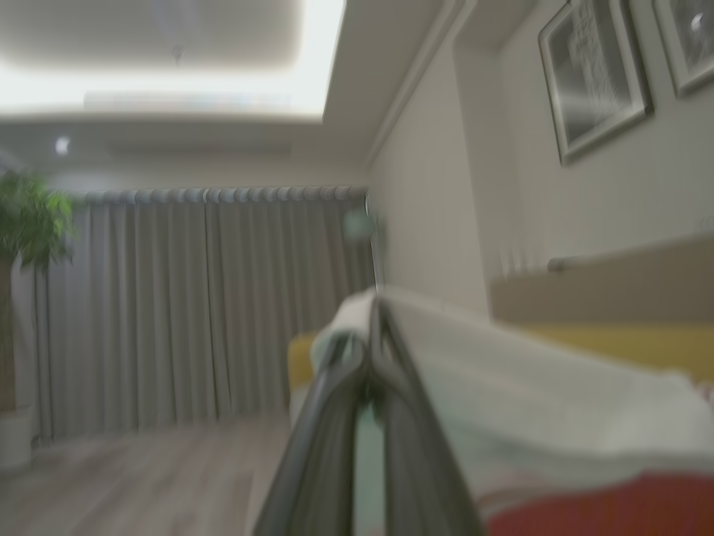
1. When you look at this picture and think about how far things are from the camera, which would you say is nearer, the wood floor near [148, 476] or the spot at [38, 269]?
The wood floor near [148, 476].
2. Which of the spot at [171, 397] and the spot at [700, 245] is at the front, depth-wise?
The spot at [700, 245].
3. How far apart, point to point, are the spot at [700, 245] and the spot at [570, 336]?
0.37 m.
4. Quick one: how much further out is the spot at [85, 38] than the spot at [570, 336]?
1.10 m.
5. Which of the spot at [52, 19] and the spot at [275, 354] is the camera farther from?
The spot at [275, 354].
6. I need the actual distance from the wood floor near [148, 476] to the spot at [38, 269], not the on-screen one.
2.15 m.
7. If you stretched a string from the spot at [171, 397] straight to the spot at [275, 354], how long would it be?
0.93 m.
